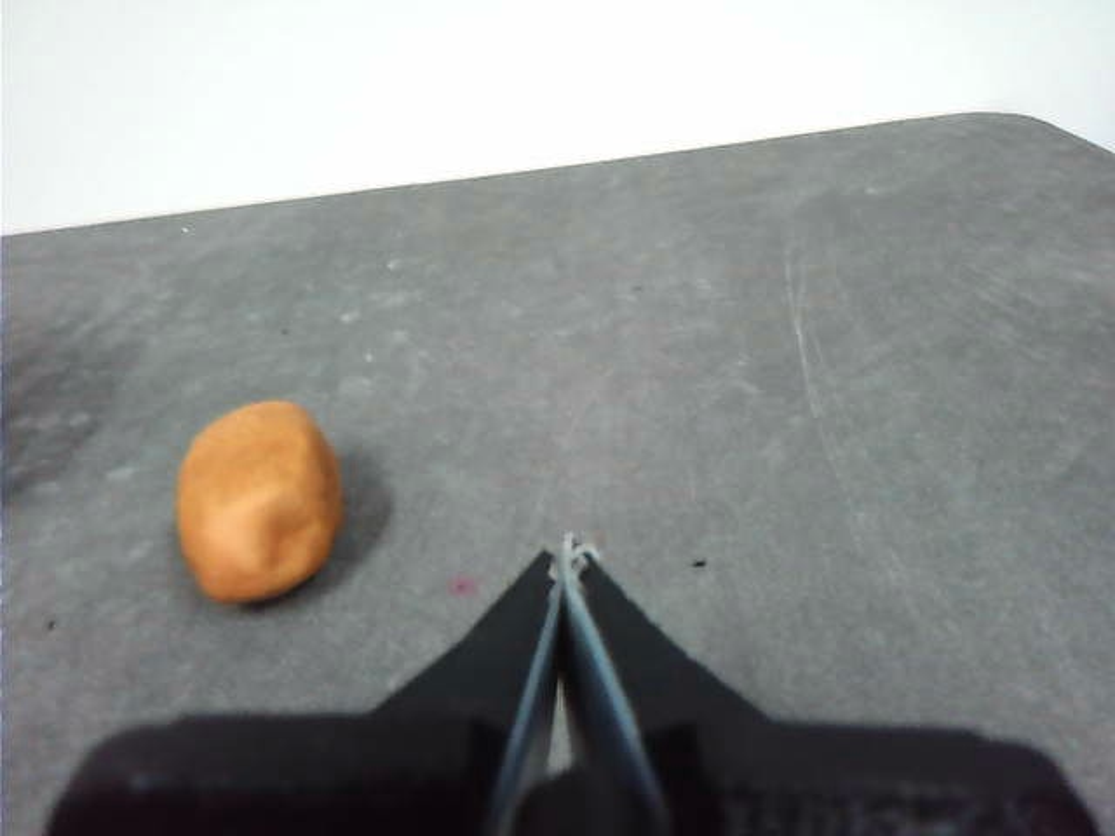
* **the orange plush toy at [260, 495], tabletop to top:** 57 mm.
